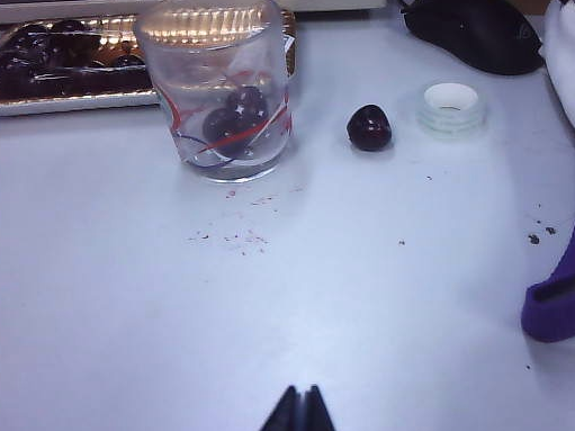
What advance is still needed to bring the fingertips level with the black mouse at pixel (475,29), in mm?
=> 345 millimetres in the pointing direction.
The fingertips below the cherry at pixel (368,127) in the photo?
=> Yes.
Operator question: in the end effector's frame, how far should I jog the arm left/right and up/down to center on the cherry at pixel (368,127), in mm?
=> Shift 16 millimetres to the right and 52 millimetres down.
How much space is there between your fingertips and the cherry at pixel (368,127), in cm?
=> 23.9 centimetres in a straight line.
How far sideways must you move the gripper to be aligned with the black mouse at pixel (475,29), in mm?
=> About 99 millimetres to the right, I think.
